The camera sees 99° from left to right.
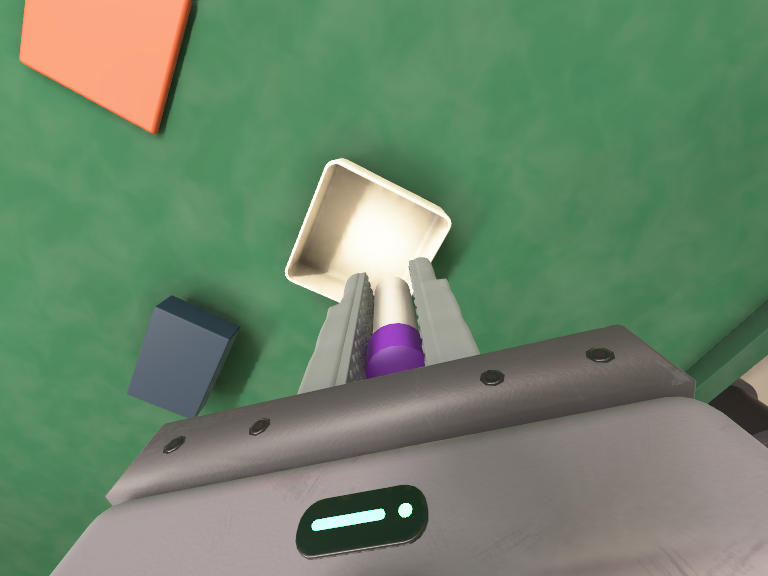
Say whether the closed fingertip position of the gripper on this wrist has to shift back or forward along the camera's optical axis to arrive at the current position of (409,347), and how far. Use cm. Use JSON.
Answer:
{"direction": "back", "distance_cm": 7.0}

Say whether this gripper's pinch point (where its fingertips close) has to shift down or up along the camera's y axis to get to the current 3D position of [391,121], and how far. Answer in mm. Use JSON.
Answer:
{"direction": "up", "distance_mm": 152}

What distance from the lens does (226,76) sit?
29.3cm

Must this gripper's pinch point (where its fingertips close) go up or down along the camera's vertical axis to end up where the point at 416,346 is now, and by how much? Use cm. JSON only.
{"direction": "down", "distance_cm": 2.2}

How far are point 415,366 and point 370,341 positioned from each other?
2.2 centimetres

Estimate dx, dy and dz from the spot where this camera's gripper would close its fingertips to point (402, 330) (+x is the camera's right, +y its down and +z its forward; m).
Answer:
(0.002, 0.018, -0.060)

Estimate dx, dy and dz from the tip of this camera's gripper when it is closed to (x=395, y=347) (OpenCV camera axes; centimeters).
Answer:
(-0.1, 2.2, -7.0)

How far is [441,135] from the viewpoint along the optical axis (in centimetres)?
30.9

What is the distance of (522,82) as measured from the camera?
29.2 centimetres

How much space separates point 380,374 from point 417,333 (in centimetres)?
2.2

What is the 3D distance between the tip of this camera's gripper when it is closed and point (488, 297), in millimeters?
220

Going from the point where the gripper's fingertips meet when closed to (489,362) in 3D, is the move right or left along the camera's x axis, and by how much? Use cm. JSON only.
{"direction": "right", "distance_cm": 1.8}

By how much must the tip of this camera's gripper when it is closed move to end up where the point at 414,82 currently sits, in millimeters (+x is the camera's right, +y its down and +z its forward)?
(22, -180, 107)

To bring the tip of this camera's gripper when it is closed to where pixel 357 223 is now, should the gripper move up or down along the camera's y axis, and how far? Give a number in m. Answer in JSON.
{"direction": "up", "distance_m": 0.065}

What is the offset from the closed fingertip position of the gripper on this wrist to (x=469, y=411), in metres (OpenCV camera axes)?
(0.011, 0.024, -0.126)

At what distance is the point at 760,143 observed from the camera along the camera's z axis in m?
0.309

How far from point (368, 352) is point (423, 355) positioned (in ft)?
0.069

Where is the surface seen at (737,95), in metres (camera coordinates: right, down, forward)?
(0.314, -0.171, 0.294)

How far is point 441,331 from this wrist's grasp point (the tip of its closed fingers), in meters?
0.083

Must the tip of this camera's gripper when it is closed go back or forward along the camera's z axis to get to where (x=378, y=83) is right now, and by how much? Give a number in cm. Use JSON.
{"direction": "forward", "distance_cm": 10.8}
